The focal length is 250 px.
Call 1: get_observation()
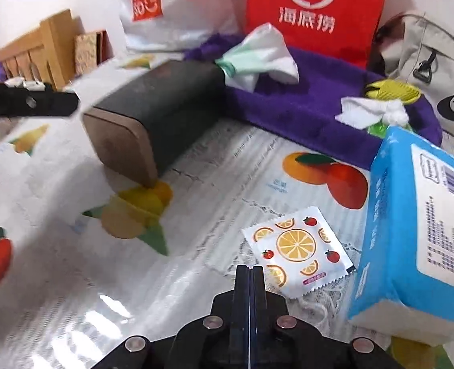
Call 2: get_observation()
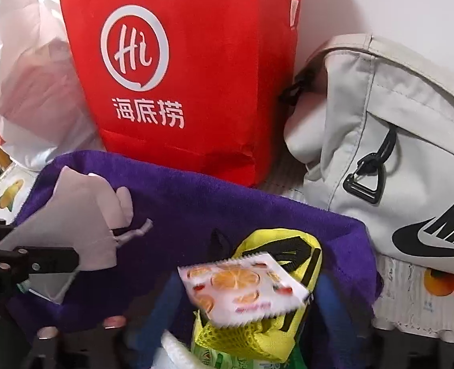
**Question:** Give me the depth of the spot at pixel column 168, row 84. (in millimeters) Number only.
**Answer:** 194

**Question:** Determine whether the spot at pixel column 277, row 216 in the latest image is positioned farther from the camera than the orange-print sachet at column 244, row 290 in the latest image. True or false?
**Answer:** True

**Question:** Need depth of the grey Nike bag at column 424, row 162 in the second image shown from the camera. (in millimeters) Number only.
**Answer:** 136

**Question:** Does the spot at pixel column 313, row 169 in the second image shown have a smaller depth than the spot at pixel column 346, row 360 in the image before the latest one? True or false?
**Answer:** False

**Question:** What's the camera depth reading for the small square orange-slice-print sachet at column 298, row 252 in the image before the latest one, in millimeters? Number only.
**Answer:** 162

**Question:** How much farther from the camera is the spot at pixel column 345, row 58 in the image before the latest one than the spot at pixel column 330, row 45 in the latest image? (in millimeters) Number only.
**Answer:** 176

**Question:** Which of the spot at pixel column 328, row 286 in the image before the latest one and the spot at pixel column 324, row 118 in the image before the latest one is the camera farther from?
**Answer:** spot at pixel column 324, row 118 in the image before the latest one

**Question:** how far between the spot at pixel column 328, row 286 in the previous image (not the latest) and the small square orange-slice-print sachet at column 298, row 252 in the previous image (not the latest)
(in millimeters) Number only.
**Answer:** 32

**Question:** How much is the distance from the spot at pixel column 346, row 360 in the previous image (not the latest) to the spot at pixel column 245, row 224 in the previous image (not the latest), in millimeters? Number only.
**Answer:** 128

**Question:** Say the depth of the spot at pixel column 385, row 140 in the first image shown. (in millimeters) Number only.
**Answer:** 178

